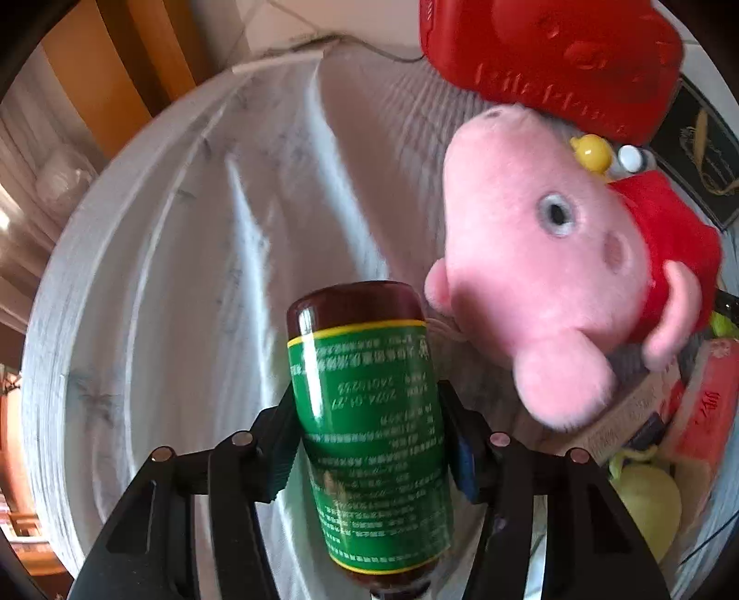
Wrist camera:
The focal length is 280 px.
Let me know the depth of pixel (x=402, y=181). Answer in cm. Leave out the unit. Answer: 18
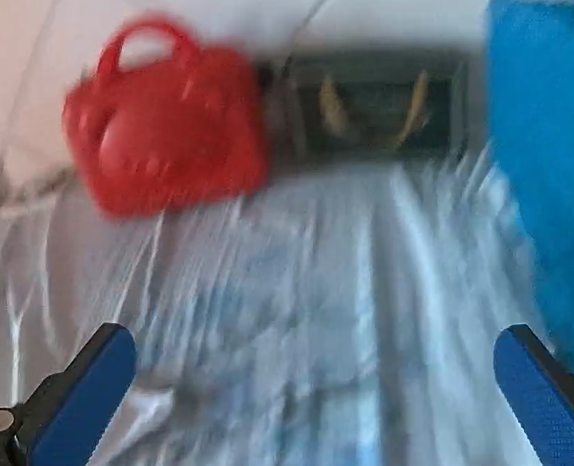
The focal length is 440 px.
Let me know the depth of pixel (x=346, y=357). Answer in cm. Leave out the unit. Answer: 43
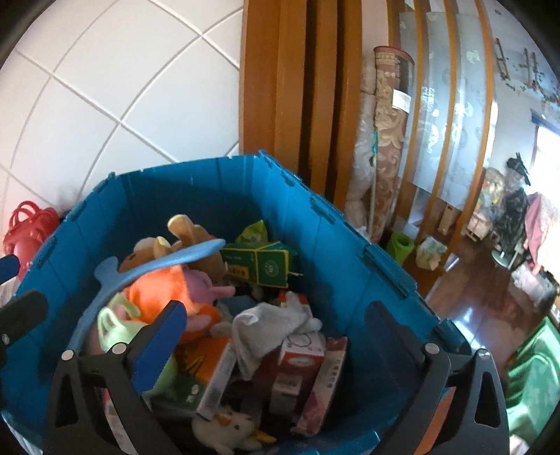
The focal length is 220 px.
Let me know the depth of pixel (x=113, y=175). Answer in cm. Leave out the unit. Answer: 40
